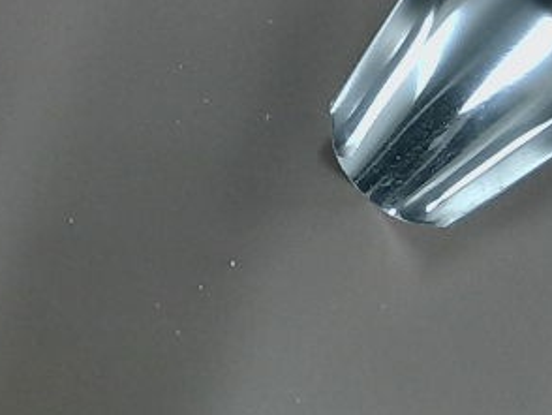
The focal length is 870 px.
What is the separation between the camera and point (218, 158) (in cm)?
37.1

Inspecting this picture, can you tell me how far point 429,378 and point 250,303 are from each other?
0.261ft

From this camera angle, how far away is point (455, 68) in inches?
13.59

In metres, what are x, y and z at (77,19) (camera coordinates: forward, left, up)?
(0.376, 0.086, 0.082)

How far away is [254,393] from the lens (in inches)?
14.40

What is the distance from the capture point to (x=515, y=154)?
1.127ft

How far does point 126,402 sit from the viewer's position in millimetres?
367

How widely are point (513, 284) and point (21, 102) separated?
0.730 feet

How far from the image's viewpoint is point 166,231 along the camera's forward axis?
37.0 cm

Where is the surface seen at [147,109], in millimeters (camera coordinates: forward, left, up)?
(373, 55, 42)

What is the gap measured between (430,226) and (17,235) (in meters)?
0.174

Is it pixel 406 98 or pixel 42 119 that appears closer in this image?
pixel 406 98

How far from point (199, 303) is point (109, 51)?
4.51 inches

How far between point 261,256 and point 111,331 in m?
0.069

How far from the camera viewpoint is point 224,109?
1.220ft

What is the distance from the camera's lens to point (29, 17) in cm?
37.6

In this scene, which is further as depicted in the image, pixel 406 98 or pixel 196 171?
pixel 196 171

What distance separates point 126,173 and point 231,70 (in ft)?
0.206

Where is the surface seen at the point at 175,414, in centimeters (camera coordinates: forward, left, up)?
(36.6, 4.1, -8.4)

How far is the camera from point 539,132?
34.2 centimetres
